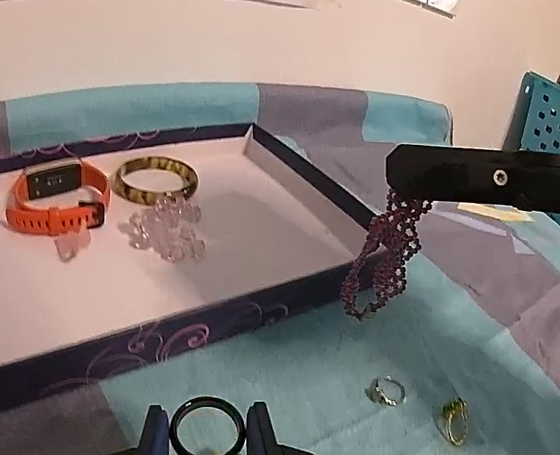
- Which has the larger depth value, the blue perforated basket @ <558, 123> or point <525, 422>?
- The blue perforated basket @ <558, 123> lies farther out.
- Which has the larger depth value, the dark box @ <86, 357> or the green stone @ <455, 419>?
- The green stone lies farther out.
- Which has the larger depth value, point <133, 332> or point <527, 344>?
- Point <527, 344> lies farther out.
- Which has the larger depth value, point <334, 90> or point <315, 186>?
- Point <334, 90> lies farther out.
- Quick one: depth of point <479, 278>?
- Somewhere near 33.1 centimeters.
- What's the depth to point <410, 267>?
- 31.6 centimeters from the camera.
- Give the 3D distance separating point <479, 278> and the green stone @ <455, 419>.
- About 15.3 centimeters, straight-line.
